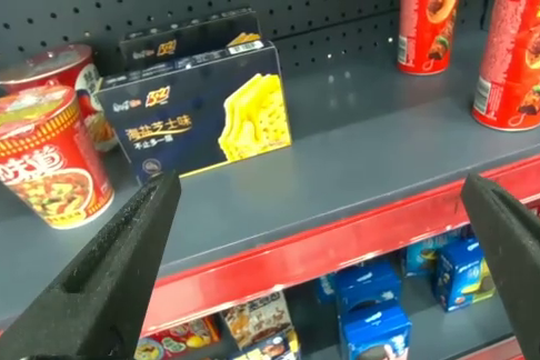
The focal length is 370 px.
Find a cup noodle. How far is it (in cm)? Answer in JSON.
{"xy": [37, 156], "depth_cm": 27.7}
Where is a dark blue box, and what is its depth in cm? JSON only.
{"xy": [203, 111], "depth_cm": 33.4}
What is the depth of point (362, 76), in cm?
49.7
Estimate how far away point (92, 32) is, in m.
0.42
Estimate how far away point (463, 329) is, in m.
0.64
